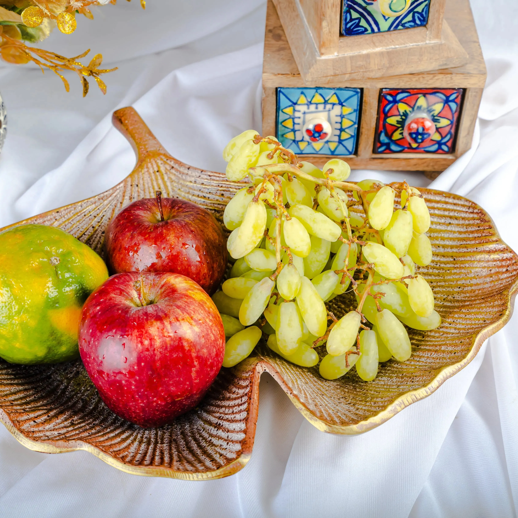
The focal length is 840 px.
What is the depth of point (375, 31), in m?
0.560
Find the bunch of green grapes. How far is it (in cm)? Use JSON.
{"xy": [321, 263], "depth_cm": 46.5}
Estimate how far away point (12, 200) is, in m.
0.617
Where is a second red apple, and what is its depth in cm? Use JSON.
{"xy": [168, 240], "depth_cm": 46.1}
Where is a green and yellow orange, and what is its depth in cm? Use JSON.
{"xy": [31, 293], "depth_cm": 42.7}
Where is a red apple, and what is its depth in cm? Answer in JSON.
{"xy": [151, 345], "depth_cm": 39.7}
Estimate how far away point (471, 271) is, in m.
0.473
